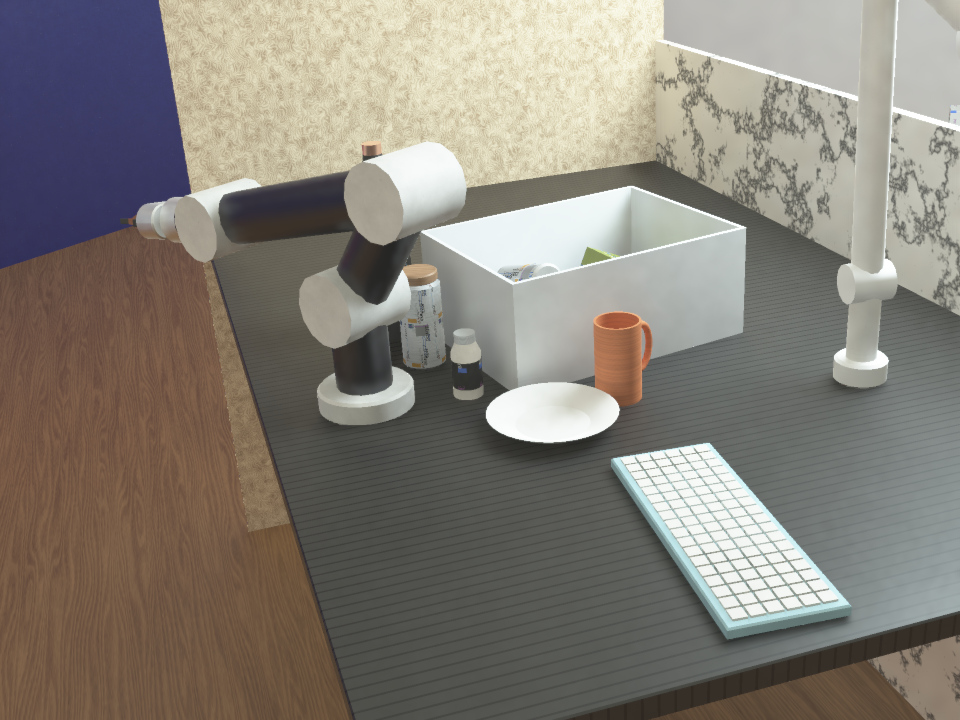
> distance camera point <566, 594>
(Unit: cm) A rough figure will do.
121cm
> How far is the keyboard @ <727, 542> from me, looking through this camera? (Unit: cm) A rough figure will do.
124cm
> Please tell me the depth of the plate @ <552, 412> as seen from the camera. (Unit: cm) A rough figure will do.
158cm
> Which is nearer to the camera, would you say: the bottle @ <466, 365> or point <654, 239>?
the bottle @ <466, 365>
